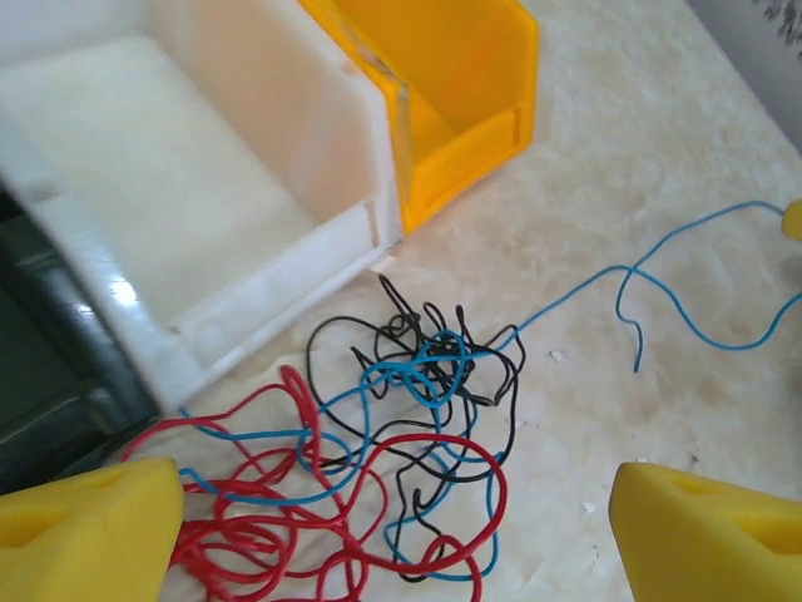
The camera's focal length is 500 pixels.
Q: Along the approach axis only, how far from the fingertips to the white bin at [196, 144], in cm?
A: 17.3 cm
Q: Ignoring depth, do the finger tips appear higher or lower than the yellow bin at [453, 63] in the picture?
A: lower
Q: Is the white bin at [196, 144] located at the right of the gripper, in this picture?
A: nope
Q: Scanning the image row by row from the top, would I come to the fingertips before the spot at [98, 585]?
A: yep
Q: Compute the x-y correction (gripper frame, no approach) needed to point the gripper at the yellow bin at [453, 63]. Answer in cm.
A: 3.2 cm right, 7.3 cm up
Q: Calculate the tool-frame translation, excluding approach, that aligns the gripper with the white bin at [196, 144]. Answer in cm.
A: 9.6 cm left, 3.8 cm up
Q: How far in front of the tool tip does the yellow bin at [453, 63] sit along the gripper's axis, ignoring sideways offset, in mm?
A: 247 mm
